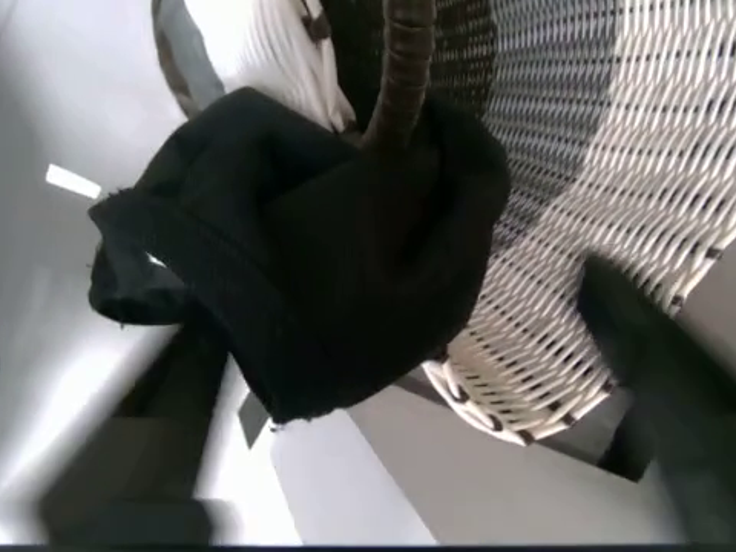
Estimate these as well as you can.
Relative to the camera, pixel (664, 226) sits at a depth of 32.7 cm.
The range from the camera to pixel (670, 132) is 35.4 cm.
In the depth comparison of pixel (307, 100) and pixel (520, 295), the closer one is pixel (307, 100).
